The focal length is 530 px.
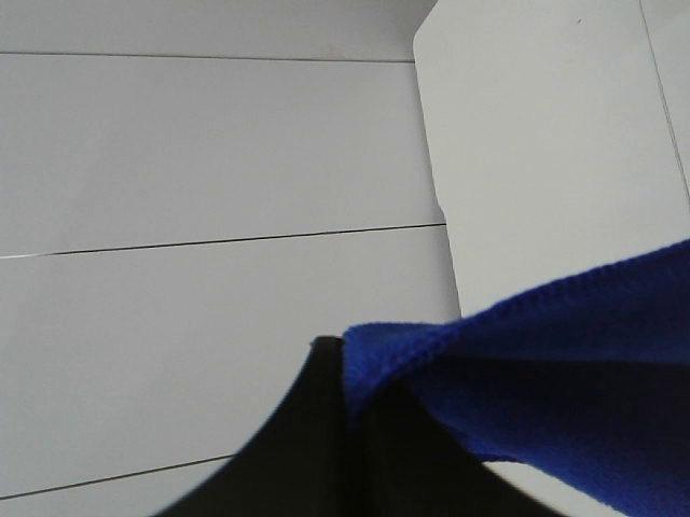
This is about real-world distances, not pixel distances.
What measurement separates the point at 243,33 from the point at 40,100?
1.382 feet

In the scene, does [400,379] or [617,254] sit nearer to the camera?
[400,379]

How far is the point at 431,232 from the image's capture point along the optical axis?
1175mm

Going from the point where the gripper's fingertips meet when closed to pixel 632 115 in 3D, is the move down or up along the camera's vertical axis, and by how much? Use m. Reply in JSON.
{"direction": "up", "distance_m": 0.182}

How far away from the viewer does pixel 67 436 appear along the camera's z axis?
0.896m

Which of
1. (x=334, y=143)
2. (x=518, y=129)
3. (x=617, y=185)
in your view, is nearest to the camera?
(x=617, y=185)

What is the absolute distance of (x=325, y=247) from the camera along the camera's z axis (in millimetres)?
1095

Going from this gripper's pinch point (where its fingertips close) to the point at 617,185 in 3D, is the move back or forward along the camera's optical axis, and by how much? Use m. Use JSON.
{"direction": "forward", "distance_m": 0.587}

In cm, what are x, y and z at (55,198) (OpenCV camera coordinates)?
(-52.2, -6.6, 97.5)

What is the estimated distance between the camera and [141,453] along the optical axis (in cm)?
91.9

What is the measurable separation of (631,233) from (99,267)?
0.859 meters

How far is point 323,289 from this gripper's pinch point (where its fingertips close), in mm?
955

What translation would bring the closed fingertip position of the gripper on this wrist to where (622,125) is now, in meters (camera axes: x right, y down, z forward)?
(0.359, -0.173, 0.569)

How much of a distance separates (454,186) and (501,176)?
0.583ft

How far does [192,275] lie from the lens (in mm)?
1009

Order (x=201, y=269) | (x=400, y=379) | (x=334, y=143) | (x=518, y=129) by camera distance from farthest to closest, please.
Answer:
(x=334, y=143) > (x=201, y=269) > (x=518, y=129) > (x=400, y=379)

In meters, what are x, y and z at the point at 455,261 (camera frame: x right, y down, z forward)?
(0.243, 0.056, 1.148)

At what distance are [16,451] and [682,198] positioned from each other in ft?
3.389

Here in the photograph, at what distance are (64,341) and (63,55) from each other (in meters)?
0.544

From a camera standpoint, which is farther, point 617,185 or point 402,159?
point 402,159

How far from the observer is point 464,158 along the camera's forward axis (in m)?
1.075

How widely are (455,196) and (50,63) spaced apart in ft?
2.747

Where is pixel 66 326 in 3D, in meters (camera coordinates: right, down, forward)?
(-0.481, 0.160, 0.934)

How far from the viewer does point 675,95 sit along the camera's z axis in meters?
0.616

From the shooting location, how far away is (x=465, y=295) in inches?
44.06

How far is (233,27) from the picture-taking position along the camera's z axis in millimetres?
1147

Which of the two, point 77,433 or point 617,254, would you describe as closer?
point 617,254
